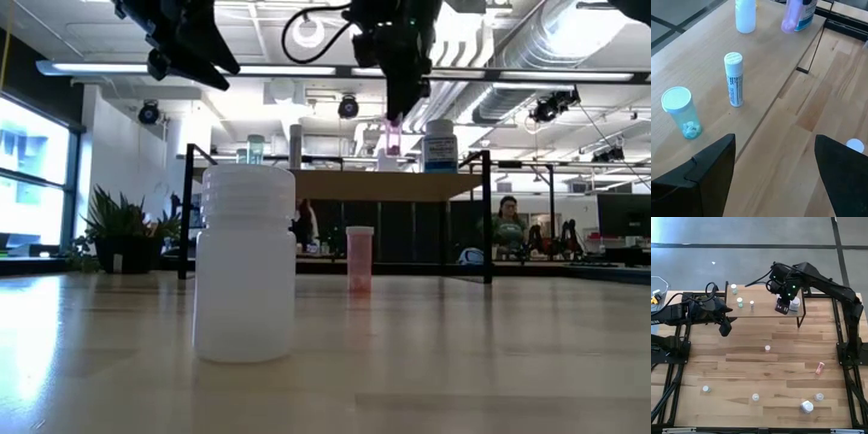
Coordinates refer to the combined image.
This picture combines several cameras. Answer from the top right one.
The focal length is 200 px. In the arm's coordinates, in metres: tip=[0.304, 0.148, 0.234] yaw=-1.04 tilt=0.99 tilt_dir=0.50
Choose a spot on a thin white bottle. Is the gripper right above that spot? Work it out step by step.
Thin white bottle: at (734, 78)
Spot straight below the gripper: (762, 215)
Gap right in the picture ≈ -0.036 m
Gap up in the picture ≈ 0.098 m
Picture right, in the arm's axes = (cos(yaw), sin(yaw)) = (cos(-1.04), sin(-1.04)) = (0.506, -0.862)
Picture up, in the arm's axes = (-sin(yaw), cos(yaw)) = (0.862, 0.506)
Move = gap right × picture right + gap up × picture up = -0.036 × (0.506, -0.862) + 0.098 × (0.862, 0.506) = (0.066, 0.081) m
Goal = tip + move = (0.304, 0.148) + (0.066, 0.081) = (0.370, 0.229) m
Length of the move = √(0.066² + 0.081²) = 0.104 m
Lined up (within 0.02 m)? 0.104 ≥ 0.02, so no
